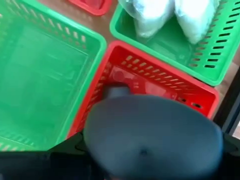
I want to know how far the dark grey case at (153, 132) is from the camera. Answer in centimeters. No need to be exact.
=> Around 6 centimeters.
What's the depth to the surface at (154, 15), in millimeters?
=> It's 133 millimeters away.
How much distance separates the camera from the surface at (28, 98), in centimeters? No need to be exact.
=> 18 centimeters from the camera.
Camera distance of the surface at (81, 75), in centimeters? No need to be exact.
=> Maybe 18 centimeters.
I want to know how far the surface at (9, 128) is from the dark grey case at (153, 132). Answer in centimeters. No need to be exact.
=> Estimated: 18 centimeters.
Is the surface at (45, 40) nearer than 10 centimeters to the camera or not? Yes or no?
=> No.
